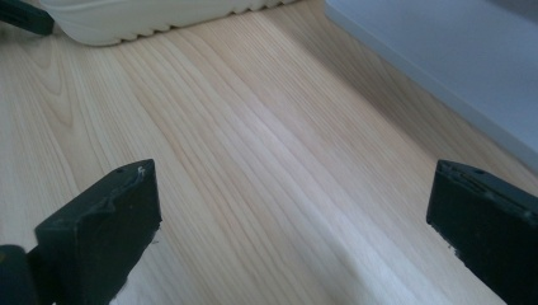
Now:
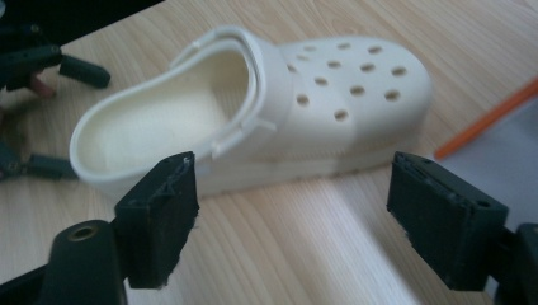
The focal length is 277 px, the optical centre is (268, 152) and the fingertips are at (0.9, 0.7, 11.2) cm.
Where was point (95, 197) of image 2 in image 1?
[57, 44]
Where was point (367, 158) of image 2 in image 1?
out of view
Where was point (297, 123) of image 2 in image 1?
out of view
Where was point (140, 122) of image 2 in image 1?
out of view
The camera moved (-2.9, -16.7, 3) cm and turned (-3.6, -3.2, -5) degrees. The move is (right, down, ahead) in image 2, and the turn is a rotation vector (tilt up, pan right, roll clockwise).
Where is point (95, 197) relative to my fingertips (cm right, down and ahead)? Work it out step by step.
Same point in image 1: (57, 44)
Lens distortion: small
With the camera's turn undone = (57, 44) rotated by (3.6, 3.2, 5) degrees = (86, 11)
Parallax in y = 11 − 197 = -186 px
Pixels from centre = 11 − 152 = -141 px
Depth = (focal length × move down − pixels from centre × move ahead) ÷ parallax = (277 × (-16.7) − (-141) × 3) ÷ (-186) = (-4625.9 − (-423)) ÷ (-186) = -4202.9 ÷ (-186) = 22.6 cm
Right of the camera = (x − centre x) × depth ÷ focal length = (95 − 268) × 22.6 ÷ 277 = -14.1 cm
Down from the camera = (y − centre y) × depth ÷ focal length = (197 − 152) × 22.6 ÷ 277 = 3.7 cm
Offset = (right, down, depth) − fingertips = (-14.1, 3.7, 22.6) − (0.9, 0.7, 11.2) = (-15.0, 3.0, 11.4) cm
Between the fingers? no
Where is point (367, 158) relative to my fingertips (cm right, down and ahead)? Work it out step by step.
Same point in image 1: out of view, so can't triangulate
Depth ≈ 21.2 cm
Right of the camera = (x − centre x) × depth ÷ focal length = (367 − 268) × 21.2 ÷ 277 = 7.6 cm
Down from the camera = (y − centre y) × depth ÷ focal length = (158 − 152) × 21.2 ÷ 277 = 0.5 cm
Offset = (right, down, depth) − fingertips = (7.6, 0.5, 21.2) − (0.9, 0.7, 11.2) = (6.7, -0.2, 10.0) cm
Between the fingers? no
